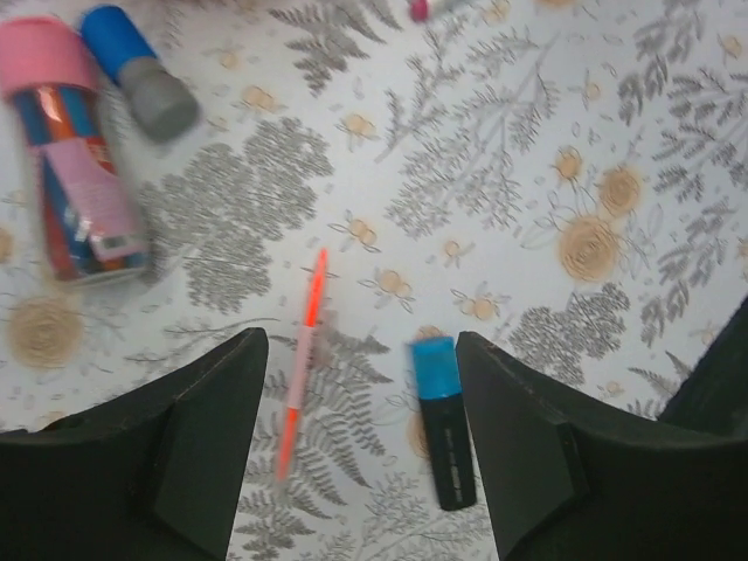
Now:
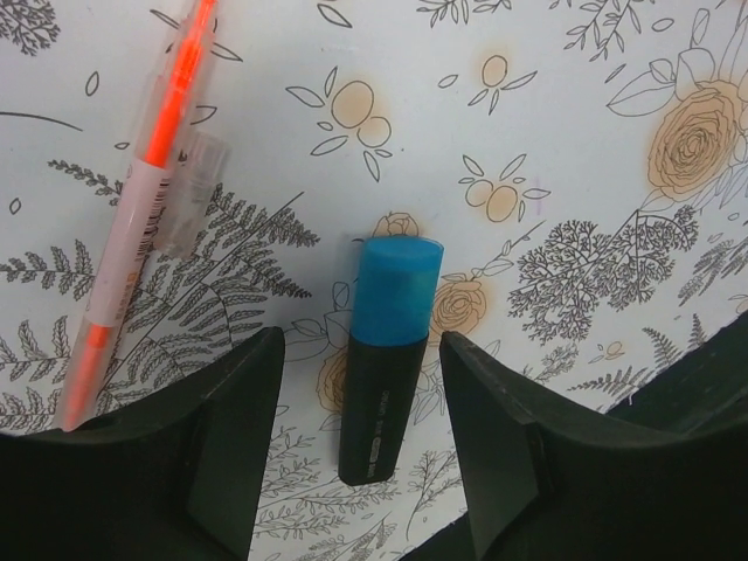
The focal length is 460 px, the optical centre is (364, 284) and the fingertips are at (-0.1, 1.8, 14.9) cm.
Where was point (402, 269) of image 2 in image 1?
[437, 350]
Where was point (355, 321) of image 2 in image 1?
[420, 390]
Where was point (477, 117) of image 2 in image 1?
[452, 271]
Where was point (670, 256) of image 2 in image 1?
[616, 316]
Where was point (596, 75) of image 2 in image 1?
[507, 235]
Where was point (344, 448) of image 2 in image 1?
[436, 480]
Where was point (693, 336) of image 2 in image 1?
[677, 368]
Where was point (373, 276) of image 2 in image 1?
[421, 357]
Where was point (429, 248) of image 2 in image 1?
[449, 339]
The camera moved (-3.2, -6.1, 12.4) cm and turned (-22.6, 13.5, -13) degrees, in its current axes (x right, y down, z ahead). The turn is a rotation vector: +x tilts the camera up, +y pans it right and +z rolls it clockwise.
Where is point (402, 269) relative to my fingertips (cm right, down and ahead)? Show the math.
In image 1: (437, 350)
Lens distortion: small
Without the rotation = (437, 350) rotated by (22.6, -13.5, 13) degrees = (332, 169)
Disparity in y = 169 - 269 = -100 px
Pixels from centre = 169 - 284 = -115 px
Depth = (focal length · move down - pixels from centre · move ahead) / disparity = (460 · (-6.1) - (-115) · 12.4) / (-100) = (-2806 - (-1426)) / (-100) = -1380 / (-100) = 13.8 cm
Right of the camera = (x - centre x) · depth / focal length = (402 - 364) · 13.8 / 460 = 1.1 cm
Down from the camera = (y - centre y) · depth / focal length = (269 - 284) · 13.8 / 460 = -0.5 cm
From the fingertips = (right, down, depth) - fingertips = (1.1, -0.5, 13.8) - (-0.1, 1.8, 14.9) = (1.2, -2.3, -1.1) cm
Would the fingertips close on that exact spot? no
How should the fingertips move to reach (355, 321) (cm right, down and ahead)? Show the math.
In image 1: (420, 390)
Lens distortion: small
Without the rotation = (420, 390) rotated by (22.6, -13.5, 13) degrees = (306, 204)
Disparity in y = 204 - 321 = -117 px
Pixels from centre = 204 - 284 = -80 px
Depth = (focal length · move down - pixels from centre · move ahead) / disparity = (460 · (-6.1) - (-80) · 12.4) / (-117) = (-2806 - (-992)) / (-117) = -1814 / (-117) = 15.5 cm
Right of the camera = (x - centre x) · depth / focal length = (355 - 364) · 15.5 / 460 = -0.3 cm
Down from the camera = (y - centre y) · depth / focal length = (321 - 284) · 15.5 / 460 = 1.2 cm
From the fingertips = (right, down, depth) - fingertips = (-0.3, 1.2, 15.5) - (-0.1, 1.8, 14.9) = (-0.2, -0.6, 0.6) cm
Would the fingertips close on that exact spot? maybe
